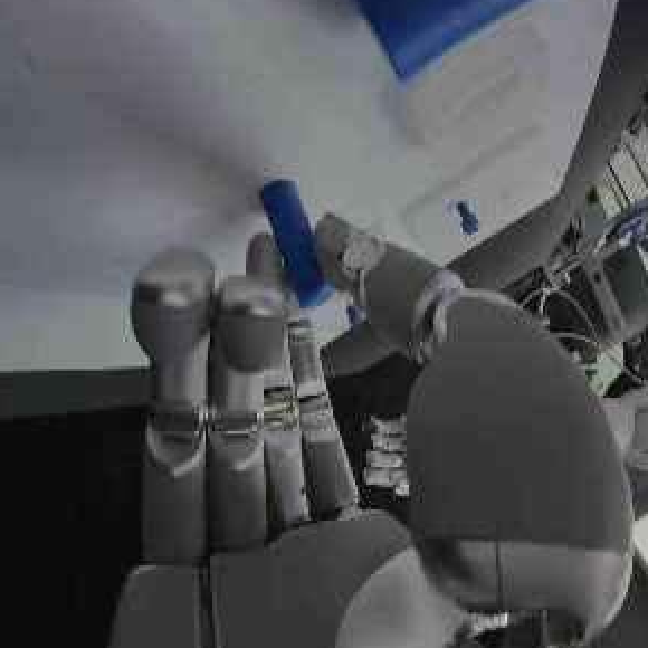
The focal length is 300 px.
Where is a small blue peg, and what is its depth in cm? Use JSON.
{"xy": [293, 237], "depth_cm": 11.1}
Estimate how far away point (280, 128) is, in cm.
10.3
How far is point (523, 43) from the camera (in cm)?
10.5
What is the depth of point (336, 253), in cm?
10.0
